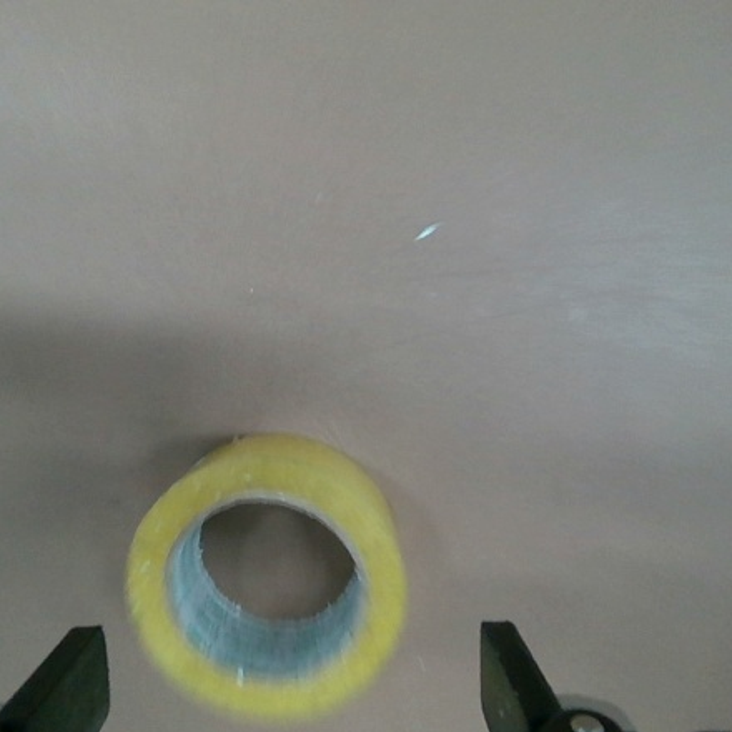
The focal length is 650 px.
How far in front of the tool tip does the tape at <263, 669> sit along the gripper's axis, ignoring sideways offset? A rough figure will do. 0.07 m
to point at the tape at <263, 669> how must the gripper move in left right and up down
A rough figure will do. 0.02 m to the left, 0.05 m down
